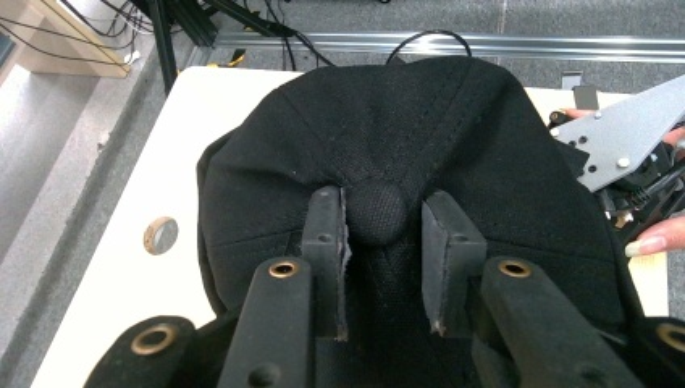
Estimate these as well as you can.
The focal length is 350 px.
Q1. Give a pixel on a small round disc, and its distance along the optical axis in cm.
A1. [162, 235], 43.4 centimetres

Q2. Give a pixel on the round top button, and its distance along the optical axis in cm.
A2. [377, 212], 9.2 centimetres

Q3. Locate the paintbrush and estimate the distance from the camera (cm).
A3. I can't spot any paintbrush.

